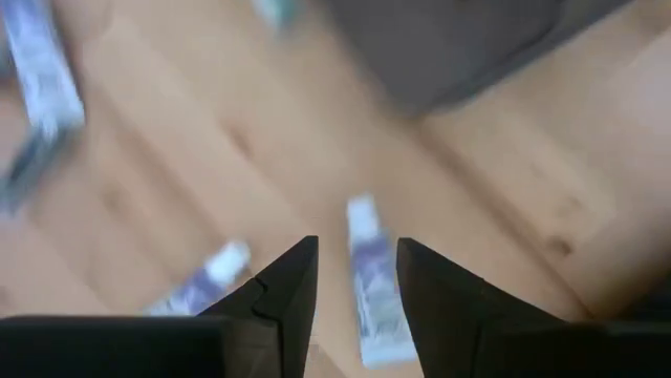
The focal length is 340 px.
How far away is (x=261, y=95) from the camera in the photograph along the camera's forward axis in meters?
0.21

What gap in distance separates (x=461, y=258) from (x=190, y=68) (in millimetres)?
204

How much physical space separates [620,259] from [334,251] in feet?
0.54

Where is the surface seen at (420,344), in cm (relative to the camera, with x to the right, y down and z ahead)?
(2.2, 3.8, 8.5)

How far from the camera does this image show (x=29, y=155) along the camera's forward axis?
8.59 inches

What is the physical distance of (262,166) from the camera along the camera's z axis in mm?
212

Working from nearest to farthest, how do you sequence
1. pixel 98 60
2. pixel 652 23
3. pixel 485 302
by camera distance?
pixel 485 302 < pixel 652 23 < pixel 98 60

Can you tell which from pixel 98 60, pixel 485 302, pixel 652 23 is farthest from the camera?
pixel 98 60

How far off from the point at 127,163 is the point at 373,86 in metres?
0.16

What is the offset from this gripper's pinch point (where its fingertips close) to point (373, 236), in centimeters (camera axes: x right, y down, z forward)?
(1.2, 0.6, 7.9)

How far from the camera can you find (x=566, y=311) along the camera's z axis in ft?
0.65

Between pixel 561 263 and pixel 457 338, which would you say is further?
pixel 561 263

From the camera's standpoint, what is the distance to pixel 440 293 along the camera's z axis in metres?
0.07

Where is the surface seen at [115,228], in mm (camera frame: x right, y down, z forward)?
(-142, 24, 222)

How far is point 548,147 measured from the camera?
0.642 feet

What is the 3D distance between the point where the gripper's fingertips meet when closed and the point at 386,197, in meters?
0.10

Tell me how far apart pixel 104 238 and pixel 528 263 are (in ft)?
0.88

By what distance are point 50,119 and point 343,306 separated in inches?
8.77

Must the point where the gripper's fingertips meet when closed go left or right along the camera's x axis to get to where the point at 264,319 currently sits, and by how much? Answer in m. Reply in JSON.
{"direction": "left", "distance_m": 0.022}

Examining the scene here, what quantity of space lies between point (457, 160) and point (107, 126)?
0.22m

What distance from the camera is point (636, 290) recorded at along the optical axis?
19.4 centimetres

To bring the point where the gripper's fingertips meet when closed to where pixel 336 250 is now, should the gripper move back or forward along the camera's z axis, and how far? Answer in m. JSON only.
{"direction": "forward", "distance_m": 0.101}

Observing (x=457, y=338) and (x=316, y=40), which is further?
(x=316, y=40)

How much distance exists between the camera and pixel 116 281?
0.22m

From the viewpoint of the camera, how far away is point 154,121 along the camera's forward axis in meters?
0.22

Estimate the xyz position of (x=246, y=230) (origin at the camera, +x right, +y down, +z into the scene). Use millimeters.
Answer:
(-54, 24, 214)
